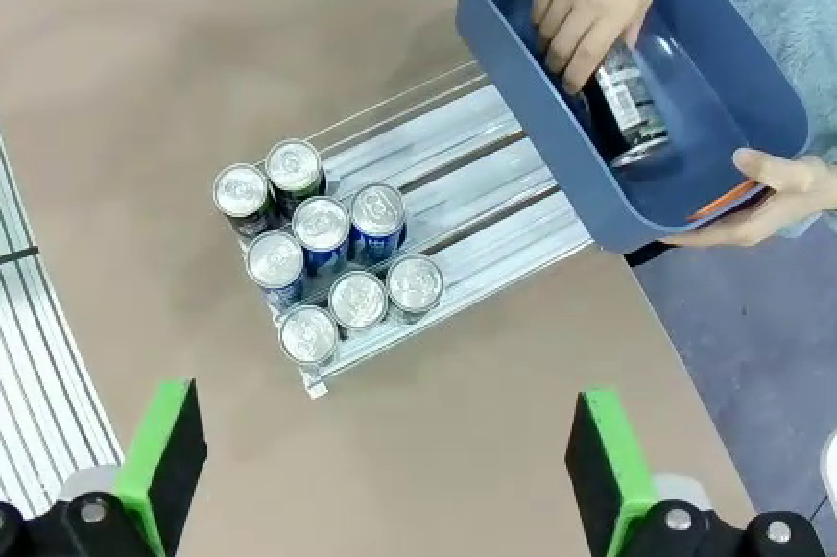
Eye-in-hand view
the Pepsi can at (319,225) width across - 5 cm
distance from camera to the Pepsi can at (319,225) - 61 cm
